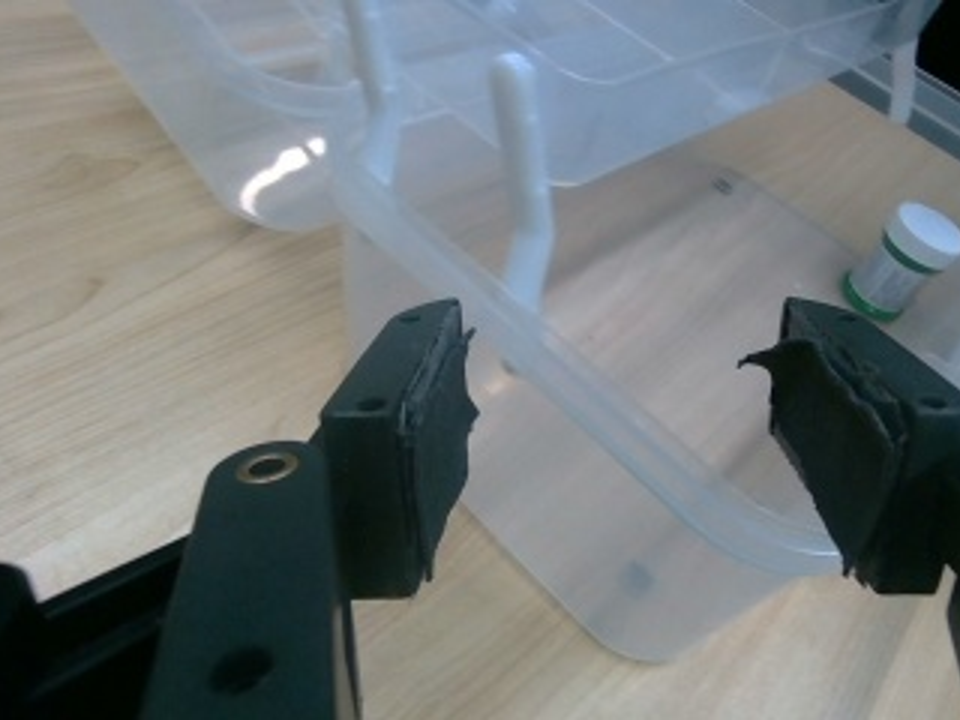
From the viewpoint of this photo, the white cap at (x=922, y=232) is 34 centimetres away.
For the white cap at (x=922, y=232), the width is 4 centimetres.
